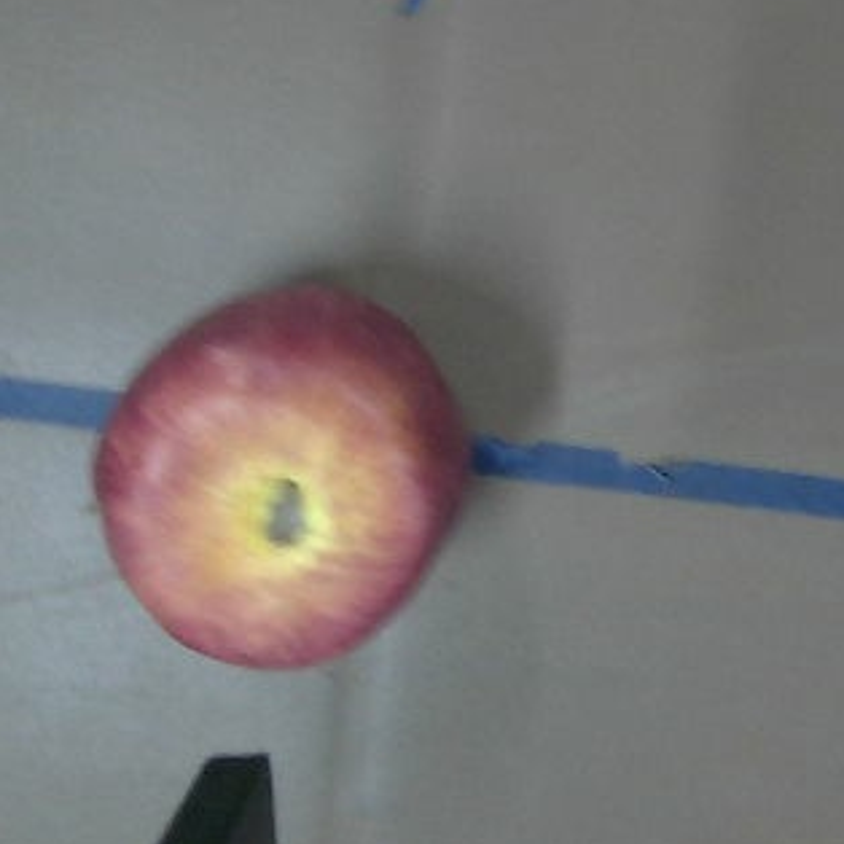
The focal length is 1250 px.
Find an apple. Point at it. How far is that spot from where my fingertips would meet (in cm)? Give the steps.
Where the fingertips would meet: pixel (645, 772), depth: about 16.0 cm
Apple: pixel (283, 458), depth: about 24.1 cm
Forward = object depth - fingertip depth = 24.1 - 16.0 = 8.1 cm
Right of the fingertips: about -6.4 cm
Down from the fingertips: about -3.2 cm
Straight-line distance = sqrt(forward^2 + right^2 + down^2) = sqrt(8.1^2 + (-6.4)^2 + (-3.2)^2) = 10.8 cm
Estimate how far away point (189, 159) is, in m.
0.286
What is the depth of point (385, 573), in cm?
24.4
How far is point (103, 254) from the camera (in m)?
0.289
